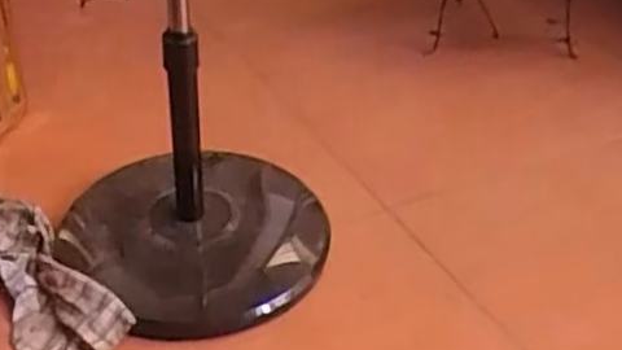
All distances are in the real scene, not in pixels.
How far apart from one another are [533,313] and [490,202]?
161 millimetres

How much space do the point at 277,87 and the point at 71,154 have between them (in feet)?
1.198

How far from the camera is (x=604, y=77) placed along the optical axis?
5.043ft

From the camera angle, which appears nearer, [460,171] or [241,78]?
[460,171]

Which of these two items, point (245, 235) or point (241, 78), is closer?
point (245, 235)

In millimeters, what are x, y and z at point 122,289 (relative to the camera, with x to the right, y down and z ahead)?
(-245, 149, 1163)

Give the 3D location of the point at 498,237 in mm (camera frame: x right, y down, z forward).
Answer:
(261, 87, 1318)

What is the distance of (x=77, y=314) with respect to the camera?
109.0 centimetres

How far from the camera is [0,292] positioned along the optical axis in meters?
1.131

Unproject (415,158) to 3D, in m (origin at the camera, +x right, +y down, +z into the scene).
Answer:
(0.153, -0.025, 1.370)

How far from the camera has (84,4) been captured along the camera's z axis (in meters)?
1.529

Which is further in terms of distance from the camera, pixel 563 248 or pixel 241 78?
pixel 241 78

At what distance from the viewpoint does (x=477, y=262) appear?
4.283 feet

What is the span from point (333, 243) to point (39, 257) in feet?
1.299

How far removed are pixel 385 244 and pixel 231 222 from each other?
215mm

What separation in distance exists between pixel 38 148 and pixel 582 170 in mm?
854

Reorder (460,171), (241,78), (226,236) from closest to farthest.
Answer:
1. (226,236)
2. (460,171)
3. (241,78)

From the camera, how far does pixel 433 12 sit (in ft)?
5.987

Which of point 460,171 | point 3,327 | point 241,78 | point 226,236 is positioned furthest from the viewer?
point 241,78

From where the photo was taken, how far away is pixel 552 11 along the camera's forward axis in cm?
189.9

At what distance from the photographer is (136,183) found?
1.317 m

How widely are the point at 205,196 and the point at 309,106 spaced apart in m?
0.315

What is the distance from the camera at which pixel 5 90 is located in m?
1.506
